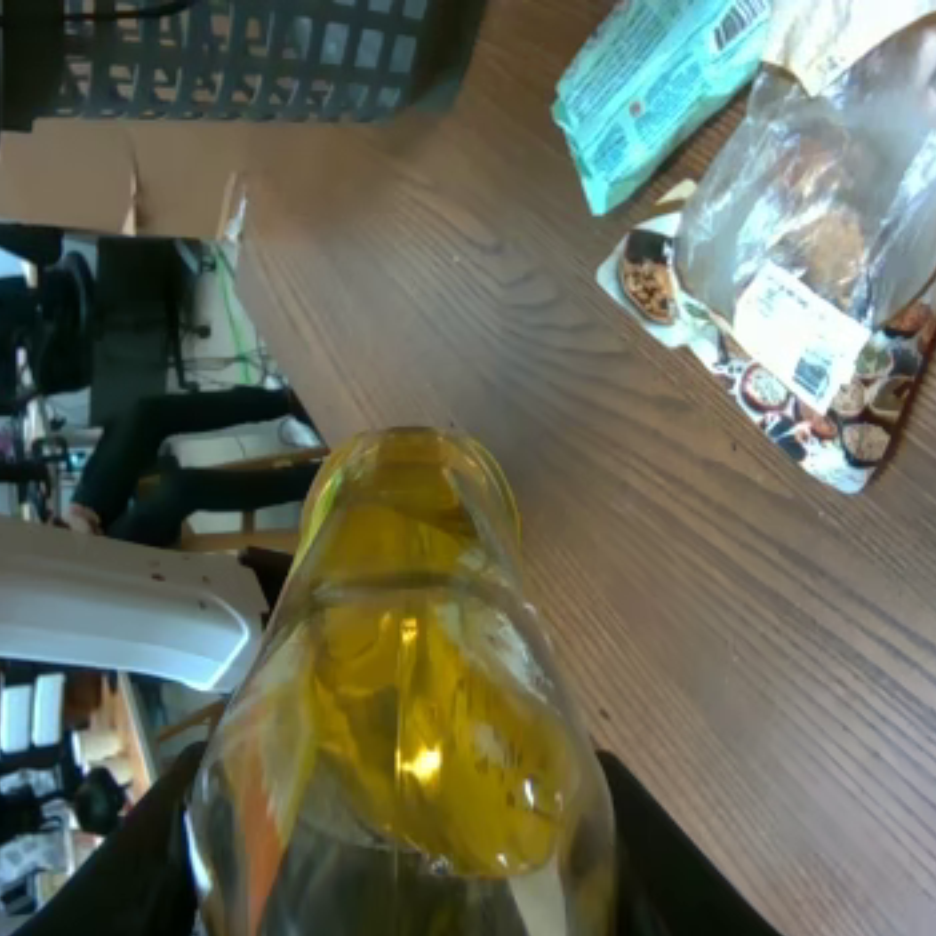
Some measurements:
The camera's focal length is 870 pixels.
<question>If a horizontal line sweeps down the photo from its top edge, which would it touch first, the teal packet seen at 665,62 or the printed label seen at 801,337?</question>
<answer>the teal packet</answer>
<question>If you swept your eyes down from the top edge of the picture, which of the printed label seen at 801,337 or the teal packet seen at 665,62 would you come to first?</question>
<answer>the teal packet</answer>
